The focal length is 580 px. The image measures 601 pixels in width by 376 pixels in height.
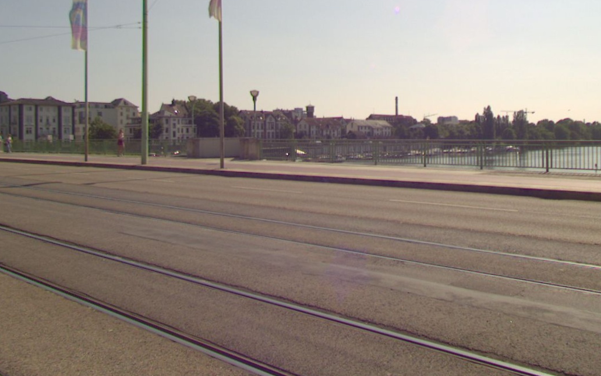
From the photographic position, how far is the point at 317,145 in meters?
26.5

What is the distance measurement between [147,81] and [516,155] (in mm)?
17431

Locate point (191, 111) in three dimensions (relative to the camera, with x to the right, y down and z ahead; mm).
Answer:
(-6148, -4277, 33238)

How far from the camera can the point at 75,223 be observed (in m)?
9.61

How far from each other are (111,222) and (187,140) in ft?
78.6

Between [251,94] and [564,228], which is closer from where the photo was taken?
[564,228]

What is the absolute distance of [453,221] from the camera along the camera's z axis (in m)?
9.75

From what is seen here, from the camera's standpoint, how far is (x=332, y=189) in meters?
16.8

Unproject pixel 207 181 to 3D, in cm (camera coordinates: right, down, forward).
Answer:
(-329, -27, 2110)

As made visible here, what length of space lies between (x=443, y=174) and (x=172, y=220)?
1174 centimetres

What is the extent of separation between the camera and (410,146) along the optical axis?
22.9 meters

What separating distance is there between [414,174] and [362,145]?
5.11m

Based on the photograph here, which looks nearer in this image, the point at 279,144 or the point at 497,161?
the point at 497,161

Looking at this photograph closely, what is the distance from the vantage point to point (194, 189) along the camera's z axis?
16.9 metres

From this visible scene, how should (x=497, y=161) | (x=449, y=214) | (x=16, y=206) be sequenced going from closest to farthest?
(x=449, y=214) → (x=16, y=206) → (x=497, y=161)

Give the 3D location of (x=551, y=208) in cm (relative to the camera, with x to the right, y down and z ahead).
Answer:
(515, 42, 1169)

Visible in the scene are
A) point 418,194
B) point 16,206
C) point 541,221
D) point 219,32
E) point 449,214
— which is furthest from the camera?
point 219,32

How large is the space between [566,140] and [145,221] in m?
14.4

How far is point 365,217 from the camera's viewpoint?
9.49m

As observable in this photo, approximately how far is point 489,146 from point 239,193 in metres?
9.85

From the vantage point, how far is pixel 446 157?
862 inches

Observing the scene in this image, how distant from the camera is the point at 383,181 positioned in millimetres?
17623

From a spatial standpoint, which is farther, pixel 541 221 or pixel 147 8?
pixel 147 8
